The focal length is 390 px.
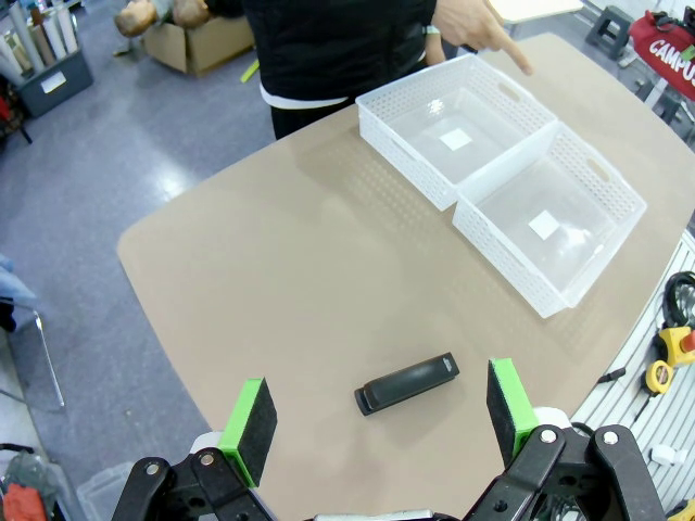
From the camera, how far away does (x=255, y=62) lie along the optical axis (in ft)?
6.94

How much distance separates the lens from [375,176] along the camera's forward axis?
590 mm

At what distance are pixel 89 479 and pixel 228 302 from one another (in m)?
1.26

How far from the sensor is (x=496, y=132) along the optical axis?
0.65 metres

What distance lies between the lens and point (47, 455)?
110.4 cm

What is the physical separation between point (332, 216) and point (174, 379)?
1093mm

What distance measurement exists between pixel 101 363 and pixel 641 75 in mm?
4108

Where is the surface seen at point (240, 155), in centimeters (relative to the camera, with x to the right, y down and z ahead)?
(-51.9, -53.2, 179.0)

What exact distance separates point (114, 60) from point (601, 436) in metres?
3.18

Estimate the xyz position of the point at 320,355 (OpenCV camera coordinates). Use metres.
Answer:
(-0.034, 0.107, 0.467)

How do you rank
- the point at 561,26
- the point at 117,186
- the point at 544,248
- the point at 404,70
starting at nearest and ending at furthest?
the point at 544,248 → the point at 404,70 → the point at 117,186 → the point at 561,26

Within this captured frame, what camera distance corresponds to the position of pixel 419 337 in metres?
0.48

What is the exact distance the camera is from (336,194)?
1.876 feet

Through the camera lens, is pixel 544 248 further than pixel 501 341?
Yes

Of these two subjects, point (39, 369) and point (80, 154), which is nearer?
point (39, 369)

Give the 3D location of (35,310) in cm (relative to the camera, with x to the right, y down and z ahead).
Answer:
(-139.9, 19.7, 135.2)

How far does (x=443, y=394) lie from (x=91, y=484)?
4.611 feet

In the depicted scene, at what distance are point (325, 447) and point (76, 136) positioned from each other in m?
2.38

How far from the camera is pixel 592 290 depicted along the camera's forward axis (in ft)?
1.72

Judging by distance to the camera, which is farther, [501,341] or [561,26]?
[561,26]

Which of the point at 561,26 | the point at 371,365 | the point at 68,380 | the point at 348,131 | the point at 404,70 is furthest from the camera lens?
the point at 561,26

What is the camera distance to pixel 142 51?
7.370 ft

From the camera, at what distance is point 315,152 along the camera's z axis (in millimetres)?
607
